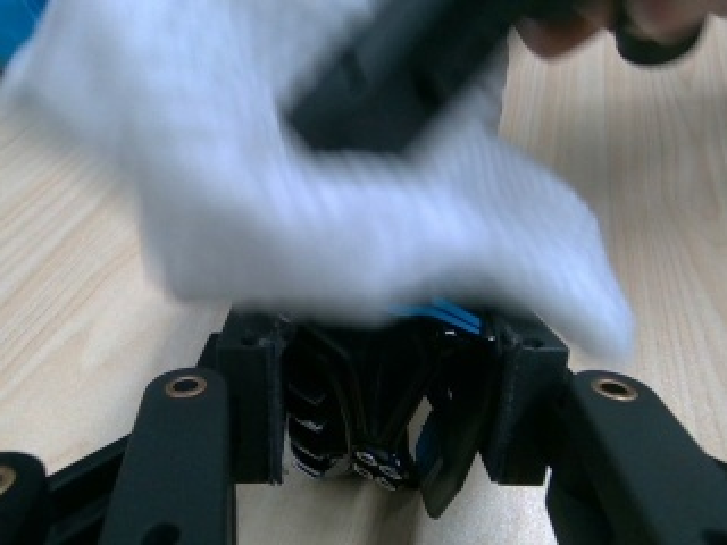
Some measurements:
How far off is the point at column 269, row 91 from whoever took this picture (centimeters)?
7 centimeters
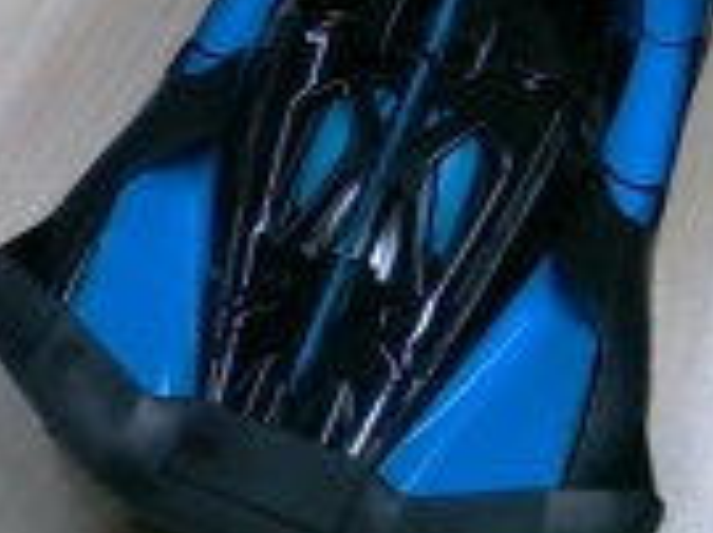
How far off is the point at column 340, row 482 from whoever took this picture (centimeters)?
11 centimeters
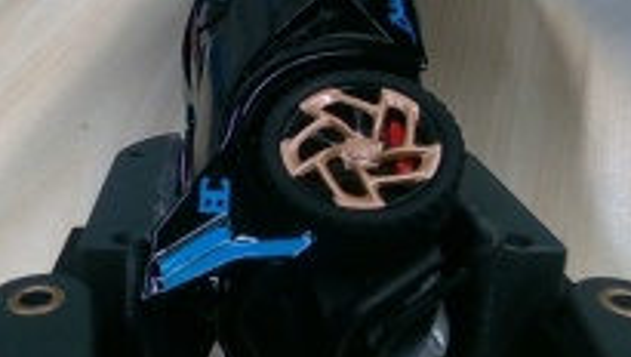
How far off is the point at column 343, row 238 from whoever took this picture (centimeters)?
7 centimeters
